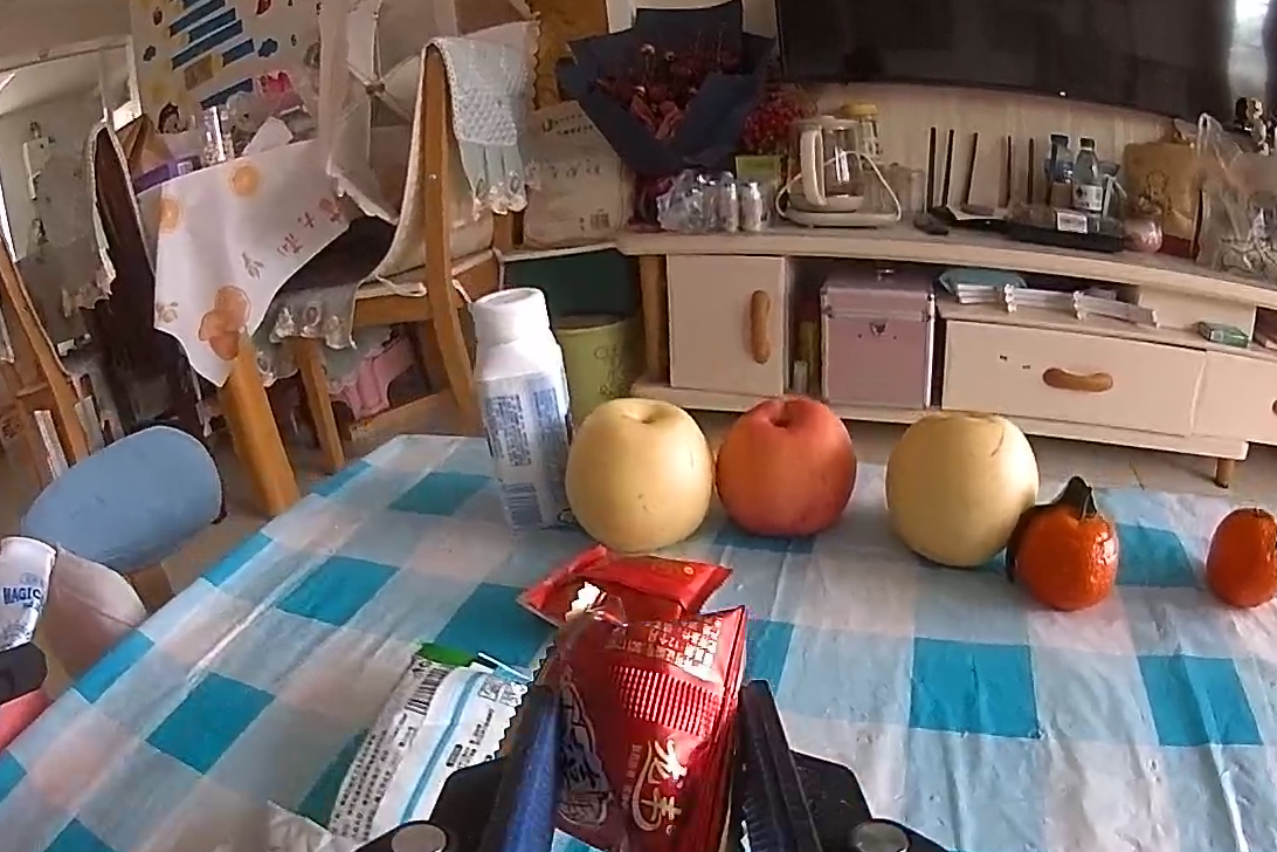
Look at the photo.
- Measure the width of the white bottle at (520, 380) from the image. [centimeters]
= 4.9
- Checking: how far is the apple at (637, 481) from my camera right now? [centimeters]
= 35.6
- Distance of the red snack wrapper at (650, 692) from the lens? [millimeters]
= 103
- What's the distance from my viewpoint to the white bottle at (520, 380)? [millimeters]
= 370
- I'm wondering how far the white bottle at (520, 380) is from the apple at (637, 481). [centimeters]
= 8.4
